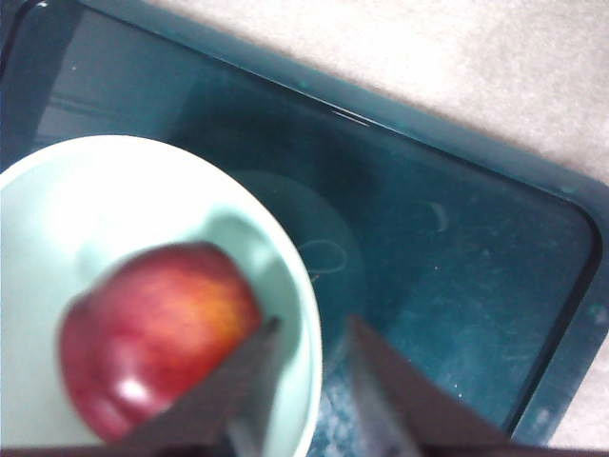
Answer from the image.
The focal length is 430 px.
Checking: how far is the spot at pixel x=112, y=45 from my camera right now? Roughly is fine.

7 in

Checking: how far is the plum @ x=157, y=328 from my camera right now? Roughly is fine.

4 in

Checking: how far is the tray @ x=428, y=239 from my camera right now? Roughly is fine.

6 in

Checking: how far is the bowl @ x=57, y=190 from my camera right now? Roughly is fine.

5 in

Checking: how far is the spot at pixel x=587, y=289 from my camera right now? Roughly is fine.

6 in

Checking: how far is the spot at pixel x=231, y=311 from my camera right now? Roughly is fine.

5 in

